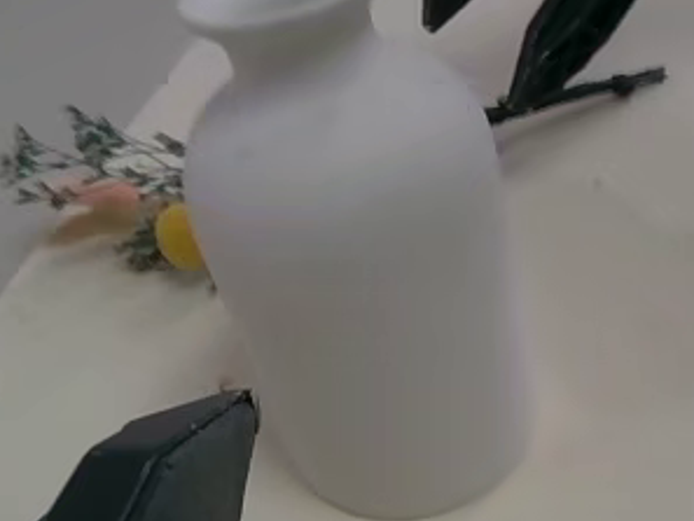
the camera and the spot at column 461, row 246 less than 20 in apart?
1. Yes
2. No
1
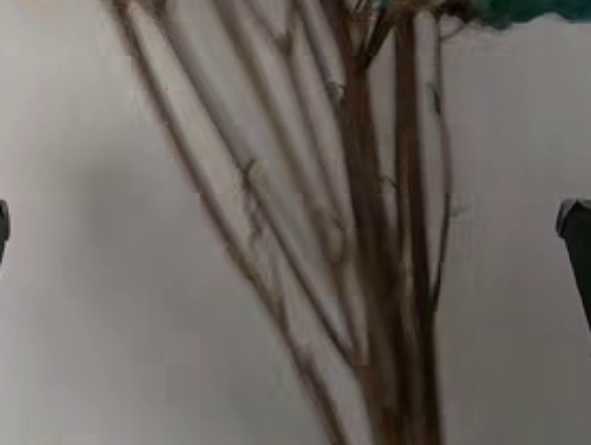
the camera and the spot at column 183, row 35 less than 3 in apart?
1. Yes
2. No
2
